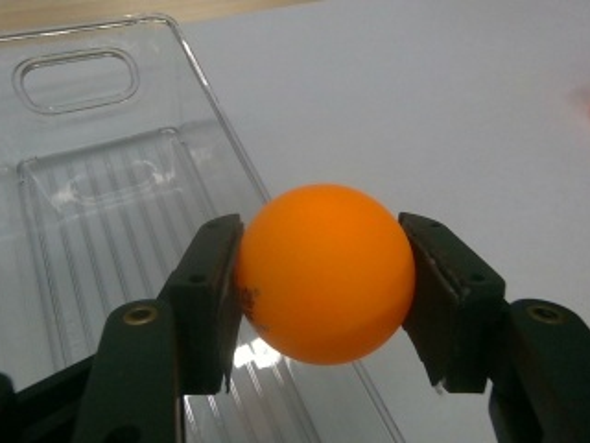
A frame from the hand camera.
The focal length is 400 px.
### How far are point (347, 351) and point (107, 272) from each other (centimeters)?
Around 15.4 cm.

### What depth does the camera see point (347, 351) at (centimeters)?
That's 7.7 cm.

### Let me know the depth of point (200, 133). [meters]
0.248 m from the camera.

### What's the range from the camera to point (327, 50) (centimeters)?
The depth is 31.5 cm.

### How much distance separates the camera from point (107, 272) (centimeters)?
It's about 19.2 cm away.

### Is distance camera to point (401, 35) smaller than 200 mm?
no

